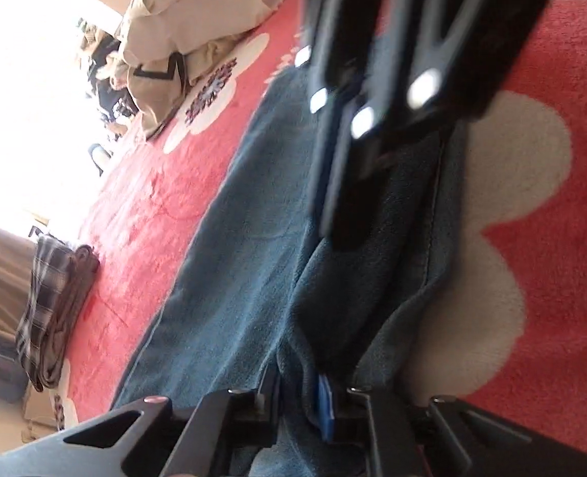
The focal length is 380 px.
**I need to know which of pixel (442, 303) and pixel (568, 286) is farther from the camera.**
pixel (442, 303)

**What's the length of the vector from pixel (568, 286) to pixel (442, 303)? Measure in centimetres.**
5.5

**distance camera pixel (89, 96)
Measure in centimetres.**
203.7

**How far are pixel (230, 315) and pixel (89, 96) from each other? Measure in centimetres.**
239.5

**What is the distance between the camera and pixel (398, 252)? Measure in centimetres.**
15.8

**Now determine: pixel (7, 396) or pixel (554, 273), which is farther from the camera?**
pixel (7, 396)

